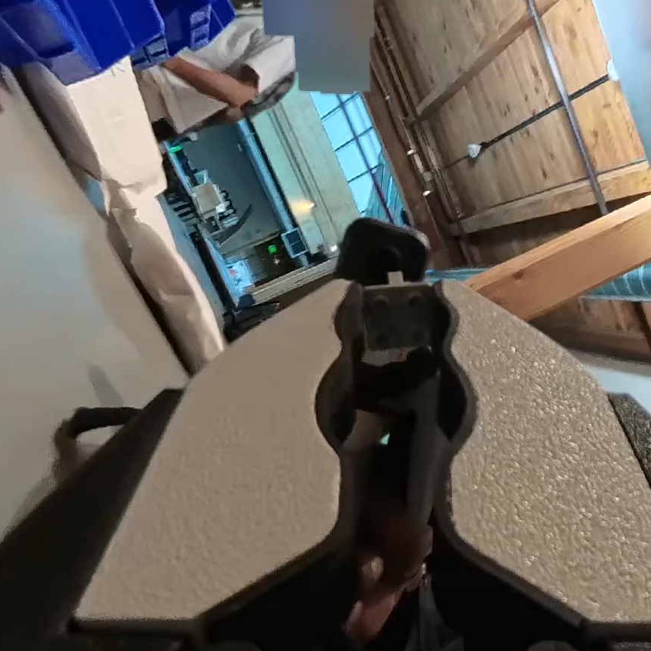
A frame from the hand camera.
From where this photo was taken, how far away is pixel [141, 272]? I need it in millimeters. about 506 mm
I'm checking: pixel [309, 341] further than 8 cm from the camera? yes
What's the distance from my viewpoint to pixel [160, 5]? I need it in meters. about 0.610 m
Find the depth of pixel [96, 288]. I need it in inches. about 14.7 in
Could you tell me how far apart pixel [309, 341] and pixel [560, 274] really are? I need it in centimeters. about 185.6 cm
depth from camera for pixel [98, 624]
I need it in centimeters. about 6.5 cm
